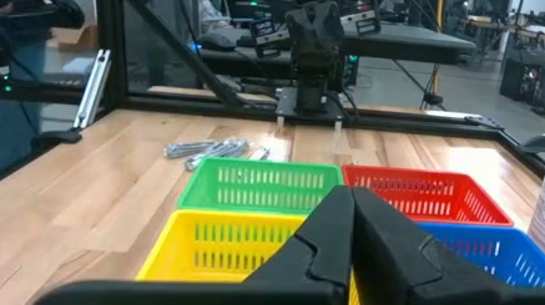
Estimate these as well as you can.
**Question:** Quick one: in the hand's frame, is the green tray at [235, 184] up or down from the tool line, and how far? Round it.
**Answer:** down by 0.16 m

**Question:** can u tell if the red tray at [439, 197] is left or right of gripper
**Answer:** right

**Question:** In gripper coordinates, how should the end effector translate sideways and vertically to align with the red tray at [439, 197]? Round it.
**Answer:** right by 0.13 m, then down by 0.18 m

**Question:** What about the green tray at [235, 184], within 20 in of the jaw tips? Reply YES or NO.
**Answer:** YES

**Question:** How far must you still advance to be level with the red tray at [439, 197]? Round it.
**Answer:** 0.32 m

